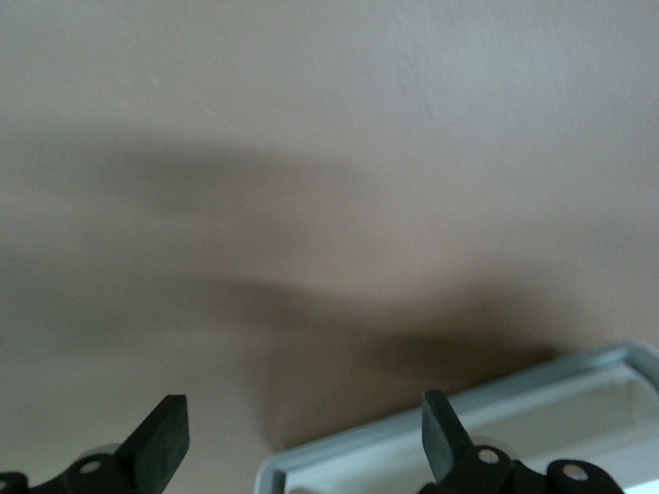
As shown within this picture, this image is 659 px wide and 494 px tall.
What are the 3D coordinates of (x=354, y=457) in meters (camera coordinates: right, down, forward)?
(0.015, 0.143, 0.276)

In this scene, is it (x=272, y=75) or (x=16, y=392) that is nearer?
(x=272, y=75)

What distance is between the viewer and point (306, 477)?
0.279 meters

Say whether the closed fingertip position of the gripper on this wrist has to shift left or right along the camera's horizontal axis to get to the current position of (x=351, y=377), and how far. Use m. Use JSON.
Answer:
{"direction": "right", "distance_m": 0.024}

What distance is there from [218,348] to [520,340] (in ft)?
0.677

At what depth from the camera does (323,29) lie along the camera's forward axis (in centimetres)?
20.4

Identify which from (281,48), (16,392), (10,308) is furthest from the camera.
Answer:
(16,392)

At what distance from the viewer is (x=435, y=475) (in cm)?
13.0

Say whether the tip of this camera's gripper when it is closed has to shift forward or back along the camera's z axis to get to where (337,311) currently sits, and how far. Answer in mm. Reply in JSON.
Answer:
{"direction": "forward", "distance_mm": 97}

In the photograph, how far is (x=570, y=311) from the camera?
26.8 cm

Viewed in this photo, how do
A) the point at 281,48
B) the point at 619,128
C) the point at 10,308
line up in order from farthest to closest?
the point at 10,308 > the point at 619,128 > the point at 281,48

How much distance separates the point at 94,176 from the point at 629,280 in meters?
0.339

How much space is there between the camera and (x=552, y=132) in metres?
0.226

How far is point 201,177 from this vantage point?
228mm

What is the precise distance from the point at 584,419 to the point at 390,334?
0.127 meters

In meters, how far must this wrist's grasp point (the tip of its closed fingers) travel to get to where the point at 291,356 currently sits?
0.110

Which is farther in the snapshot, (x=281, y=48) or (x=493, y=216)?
(x=493, y=216)

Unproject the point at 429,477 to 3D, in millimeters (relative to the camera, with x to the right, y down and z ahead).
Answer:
(61, 142, 249)

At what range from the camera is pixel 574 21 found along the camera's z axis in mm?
206

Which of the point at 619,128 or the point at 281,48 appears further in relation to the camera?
the point at 619,128

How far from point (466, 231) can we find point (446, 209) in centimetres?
2.0

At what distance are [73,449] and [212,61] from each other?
0.959 feet

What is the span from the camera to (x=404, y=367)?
27.9 centimetres

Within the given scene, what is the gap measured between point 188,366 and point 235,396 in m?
0.039

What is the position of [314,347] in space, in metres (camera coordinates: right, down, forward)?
(-0.012, 0.065, 0.270)

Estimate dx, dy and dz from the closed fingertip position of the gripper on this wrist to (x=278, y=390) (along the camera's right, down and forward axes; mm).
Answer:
(-28, 36, 118)

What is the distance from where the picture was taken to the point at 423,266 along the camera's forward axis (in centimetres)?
25.2
